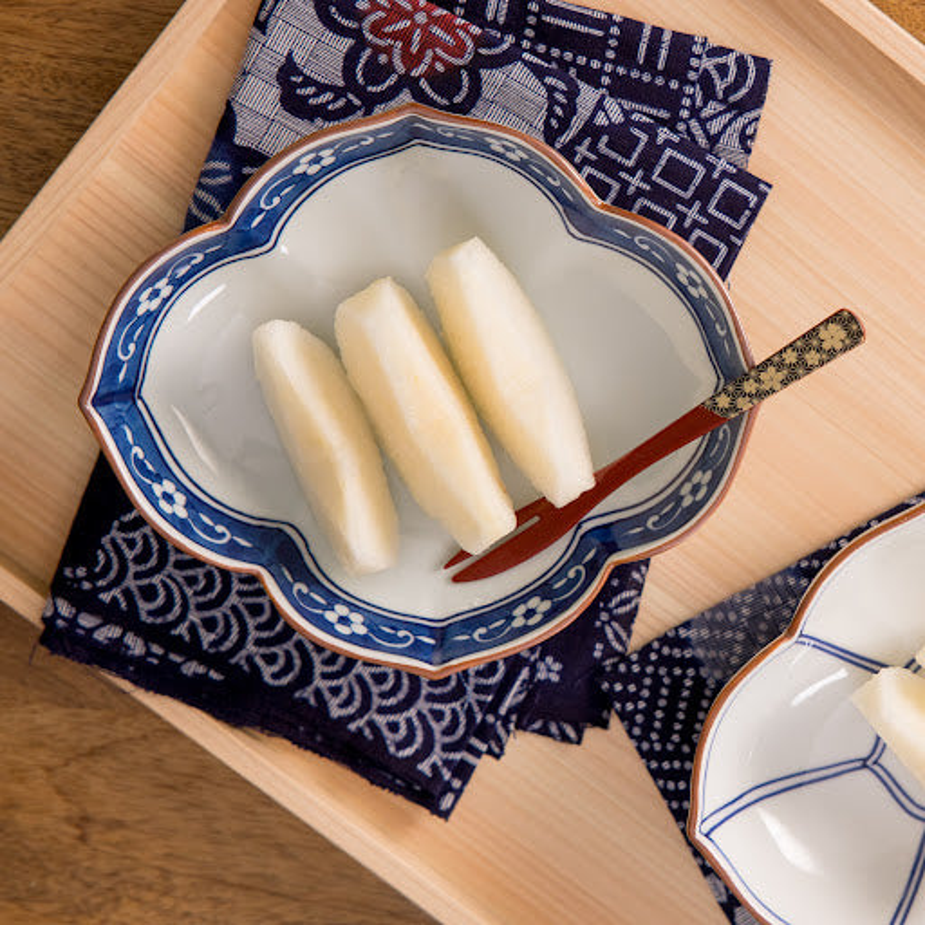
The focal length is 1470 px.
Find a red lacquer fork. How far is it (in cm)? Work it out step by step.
Pixel: (665, 443)
Endpoints: (456, 580), (857, 320)
Span in pixels = √((857 − 456)² + (580 − 320)²) = 478 px
True span ≈ 12.4 cm
Distance = focal length × true span / span in pixels = 1470 × 12.4 / 478 = 38.1 cm
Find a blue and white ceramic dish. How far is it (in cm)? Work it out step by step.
Pixel: (326, 259)
Endpoints: (82, 400), (743, 356)
Span in pixels = √((743 − 82)² + (400 − 356)²) = 662 px
True span ≈ 18.1 cm
Distance = focal length × true span / span in pixels = 1470 × 18.1 / 662 = 40.2 cm
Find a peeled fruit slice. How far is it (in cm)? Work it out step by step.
Pixel: (421, 412)
Endpoints: (360, 293), (490, 542)
Span in pixels = √((490 − 360)² + (542 − 293)²) = 281 px
True span ≈ 7.4 cm
Distance = focal length × true span / span in pixels = 1470 × 7.4 / 281 = 38.7 cm
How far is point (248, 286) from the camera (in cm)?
40.1
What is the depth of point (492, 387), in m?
0.387
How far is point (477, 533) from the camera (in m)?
0.391
